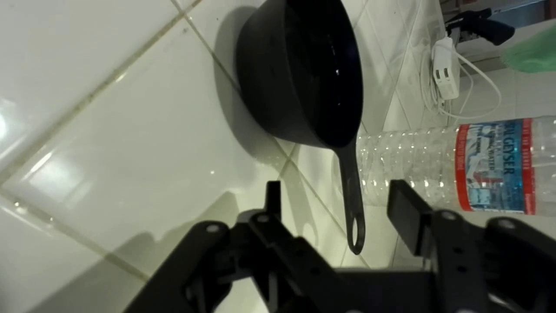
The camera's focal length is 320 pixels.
est. distance the spot at pixel [459, 171] to the spot at pixel [284, 16] (cm): 15
the spot at pixel [284, 16] camera depth (cm): 16
the spot at pixel [450, 59] z-depth (cm): 55
the spot at pixel [110, 188] camera distance (cm): 13
